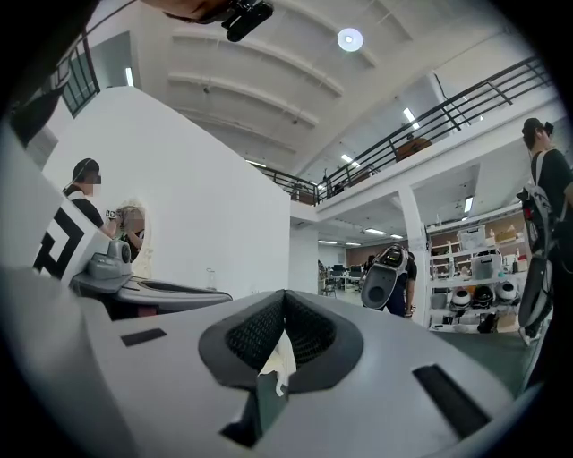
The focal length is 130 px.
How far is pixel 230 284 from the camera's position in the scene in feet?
3.847

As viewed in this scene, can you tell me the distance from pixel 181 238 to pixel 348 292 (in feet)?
19.285

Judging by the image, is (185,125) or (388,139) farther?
(388,139)

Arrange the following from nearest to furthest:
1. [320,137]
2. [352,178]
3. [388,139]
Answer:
[388,139]
[352,178]
[320,137]

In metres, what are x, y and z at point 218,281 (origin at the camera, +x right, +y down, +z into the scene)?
(-0.650, 0.512, 1.127)

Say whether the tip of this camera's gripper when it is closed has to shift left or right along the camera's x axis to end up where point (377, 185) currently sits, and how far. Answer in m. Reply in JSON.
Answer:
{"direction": "right", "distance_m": 1.762}

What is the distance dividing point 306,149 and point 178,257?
5608mm

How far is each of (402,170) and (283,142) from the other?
4790mm

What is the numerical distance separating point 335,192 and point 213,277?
143.45 inches

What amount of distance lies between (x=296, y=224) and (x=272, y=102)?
4.333 meters

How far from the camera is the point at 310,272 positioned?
4835mm

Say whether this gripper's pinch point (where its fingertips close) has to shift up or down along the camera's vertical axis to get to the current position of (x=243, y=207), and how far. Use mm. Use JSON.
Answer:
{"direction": "up", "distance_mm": 250}

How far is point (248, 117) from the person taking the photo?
405.6cm

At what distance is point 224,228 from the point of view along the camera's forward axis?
125.3 centimetres

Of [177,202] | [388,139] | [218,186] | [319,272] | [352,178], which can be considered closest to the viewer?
[177,202]

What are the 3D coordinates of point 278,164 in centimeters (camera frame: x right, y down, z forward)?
(-44.9, -317.2, 648.7)

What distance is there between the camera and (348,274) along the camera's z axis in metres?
5.525

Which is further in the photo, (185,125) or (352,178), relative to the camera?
(352,178)

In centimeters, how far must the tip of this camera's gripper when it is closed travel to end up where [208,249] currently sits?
128.1

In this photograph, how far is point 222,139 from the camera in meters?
4.750

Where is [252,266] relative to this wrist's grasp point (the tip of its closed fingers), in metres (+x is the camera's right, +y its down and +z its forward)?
(-0.345, 0.349, 1.207)

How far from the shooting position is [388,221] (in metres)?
4.009

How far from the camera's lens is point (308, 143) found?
496.6cm

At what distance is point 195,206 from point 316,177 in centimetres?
674.0

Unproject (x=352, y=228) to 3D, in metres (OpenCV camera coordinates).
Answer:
(2.337, 0.075, 4.615)

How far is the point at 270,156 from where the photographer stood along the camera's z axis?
598.3cm

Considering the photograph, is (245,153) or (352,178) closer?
(352,178)
